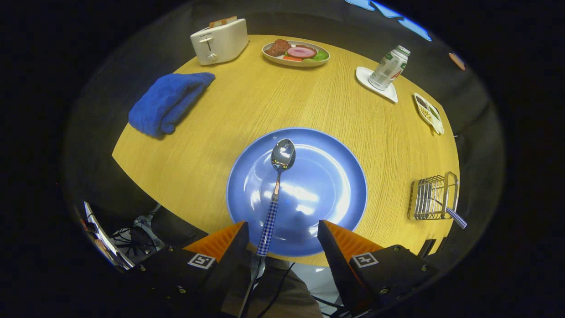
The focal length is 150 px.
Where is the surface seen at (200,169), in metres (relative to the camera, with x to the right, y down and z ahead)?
(-0.141, 0.019, 0.231)

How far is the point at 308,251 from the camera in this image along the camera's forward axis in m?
0.172

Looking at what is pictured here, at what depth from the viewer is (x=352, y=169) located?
221mm

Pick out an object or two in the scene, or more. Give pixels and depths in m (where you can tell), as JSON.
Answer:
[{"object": "wire holder", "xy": [432, 196]}, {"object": "spoon", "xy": [277, 187], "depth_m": 0.212}, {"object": "blue plate", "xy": [336, 196], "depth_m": 0.217}]

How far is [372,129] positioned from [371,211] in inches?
7.44

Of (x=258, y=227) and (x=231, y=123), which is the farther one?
(x=231, y=123)

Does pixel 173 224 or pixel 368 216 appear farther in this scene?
pixel 173 224

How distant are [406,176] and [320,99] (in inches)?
10.70

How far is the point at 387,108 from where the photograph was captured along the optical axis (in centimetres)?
29.9

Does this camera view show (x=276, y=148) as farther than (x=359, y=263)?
Yes

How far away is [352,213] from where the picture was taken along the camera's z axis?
198 millimetres

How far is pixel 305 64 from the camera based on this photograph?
12.44 inches

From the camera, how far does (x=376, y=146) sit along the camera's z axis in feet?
0.847

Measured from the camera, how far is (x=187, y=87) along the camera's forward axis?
0.228 meters

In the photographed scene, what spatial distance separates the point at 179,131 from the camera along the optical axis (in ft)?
0.847

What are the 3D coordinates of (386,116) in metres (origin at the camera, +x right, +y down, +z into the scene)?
(0.251, -0.123, 0.288)

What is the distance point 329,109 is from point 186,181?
31.9 cm

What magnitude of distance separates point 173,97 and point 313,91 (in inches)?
11.89
